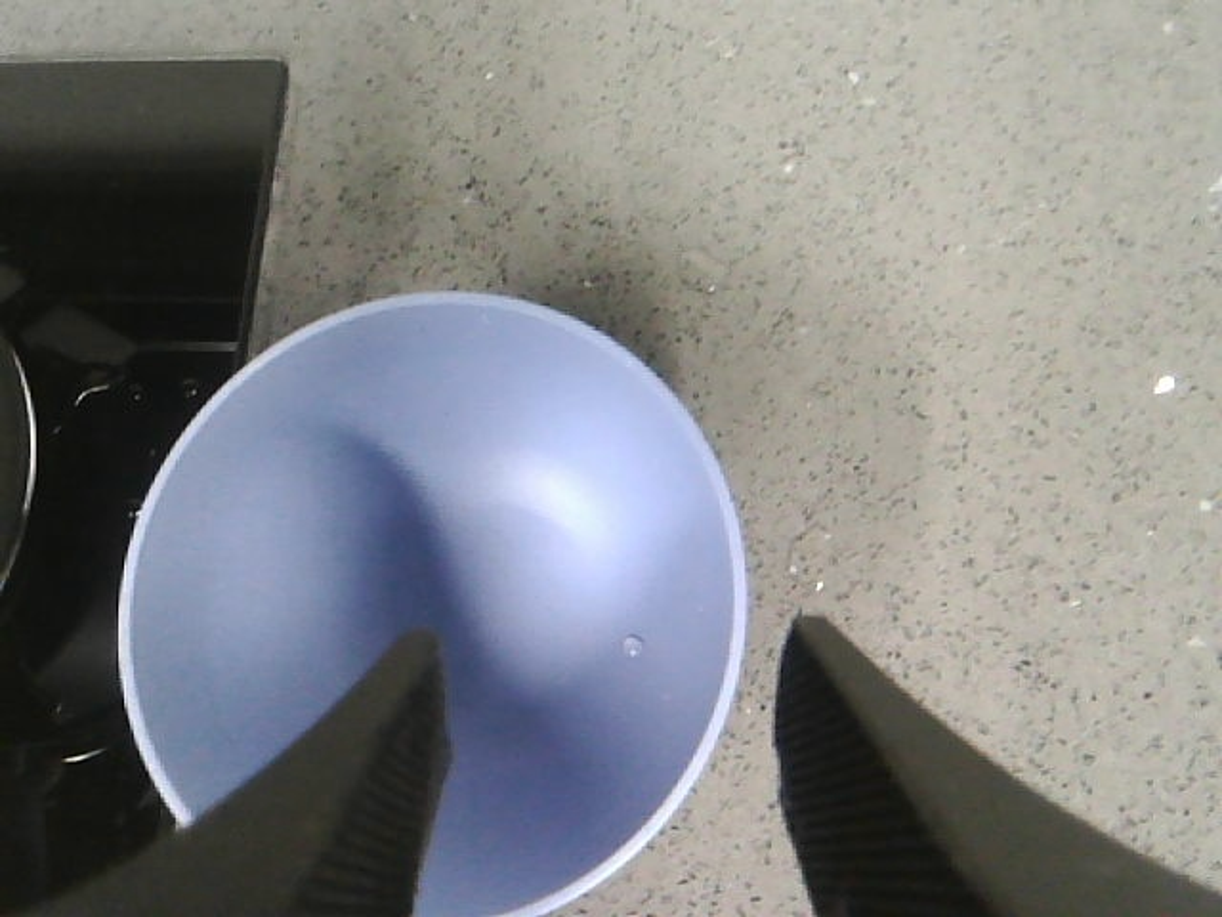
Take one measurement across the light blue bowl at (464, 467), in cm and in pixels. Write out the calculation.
Physical span ≈ 14.7 cm
Edges: (155, 484), (728, 706)
Span in pixels = √((728 - 155)² + (706 - 484)²) = 615 px
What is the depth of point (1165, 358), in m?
0.292
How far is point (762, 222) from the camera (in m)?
0.315
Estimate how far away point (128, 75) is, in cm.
34.9
